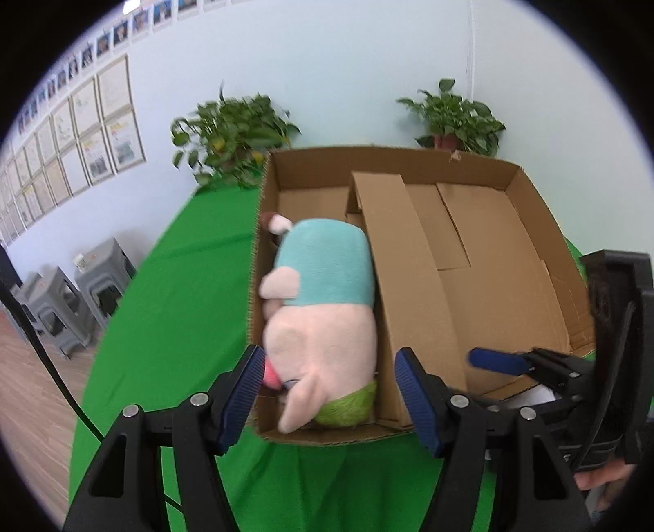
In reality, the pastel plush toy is 3 in wide.
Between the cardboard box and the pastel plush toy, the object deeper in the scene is the cardboard box.
